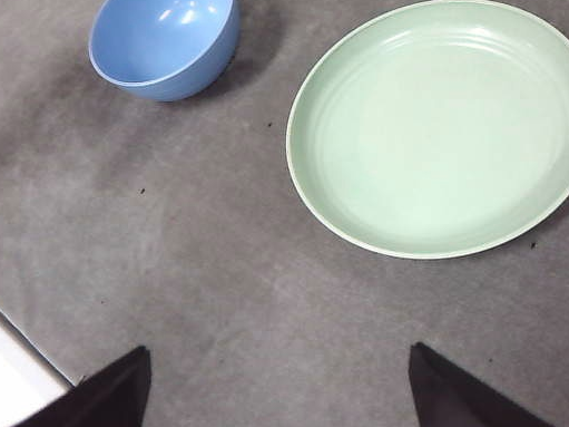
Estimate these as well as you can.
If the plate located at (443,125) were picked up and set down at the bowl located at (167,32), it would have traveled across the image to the left.
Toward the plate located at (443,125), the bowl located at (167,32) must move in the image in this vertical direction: down.
